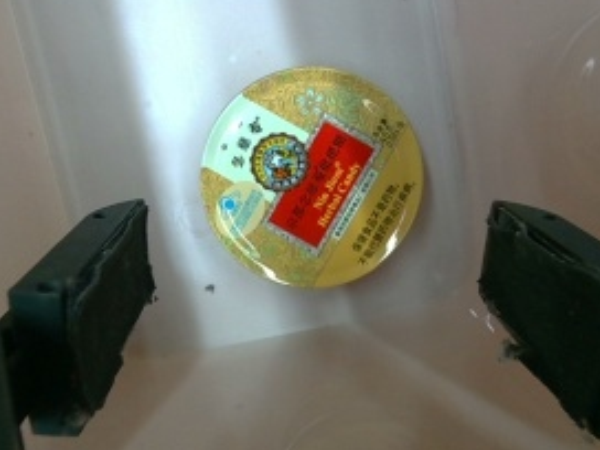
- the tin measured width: 7 centimeters
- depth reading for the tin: 15 centimeters
